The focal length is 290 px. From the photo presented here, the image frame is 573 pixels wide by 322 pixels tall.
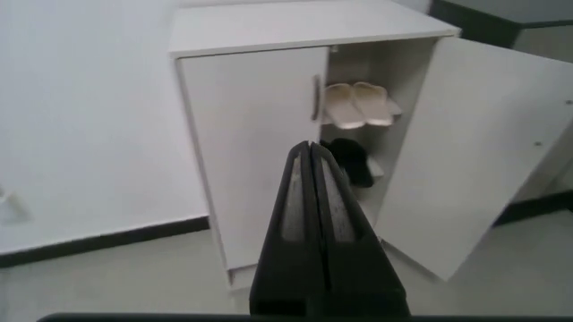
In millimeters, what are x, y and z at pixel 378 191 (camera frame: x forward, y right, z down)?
(933, 297, 84)

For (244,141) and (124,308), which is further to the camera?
(124,308)

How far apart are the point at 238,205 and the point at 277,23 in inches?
15.93

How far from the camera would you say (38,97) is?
2.333ft

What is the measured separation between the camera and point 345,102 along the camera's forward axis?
72.7 centimetres

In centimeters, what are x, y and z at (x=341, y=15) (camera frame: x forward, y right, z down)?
(60.3, 11.7, -31.1)

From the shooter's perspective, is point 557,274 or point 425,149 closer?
point 425,149

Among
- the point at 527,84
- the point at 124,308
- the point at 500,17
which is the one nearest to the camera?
the point at 527,84

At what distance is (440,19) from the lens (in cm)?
78.3

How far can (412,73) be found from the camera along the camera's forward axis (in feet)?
2.266

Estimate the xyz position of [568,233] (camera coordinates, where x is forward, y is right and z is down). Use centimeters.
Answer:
(121.6, 119.0, 28.5)

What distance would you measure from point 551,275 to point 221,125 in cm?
134.3

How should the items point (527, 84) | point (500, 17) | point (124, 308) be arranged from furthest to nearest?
point (124, 308)
point (500, 17)
point (527, 84)

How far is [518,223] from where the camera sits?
124.0cm

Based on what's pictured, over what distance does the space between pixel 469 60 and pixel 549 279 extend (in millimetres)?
1047

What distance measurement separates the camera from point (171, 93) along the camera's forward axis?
30.85 inches

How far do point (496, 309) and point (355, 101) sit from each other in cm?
86.4

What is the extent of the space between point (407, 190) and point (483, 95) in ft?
1.039

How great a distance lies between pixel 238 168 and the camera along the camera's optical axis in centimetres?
62.4

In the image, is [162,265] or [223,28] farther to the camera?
[162,265]

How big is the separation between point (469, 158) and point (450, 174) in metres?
0.062

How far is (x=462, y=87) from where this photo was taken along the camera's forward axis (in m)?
0.585

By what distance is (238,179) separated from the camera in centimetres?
64.5
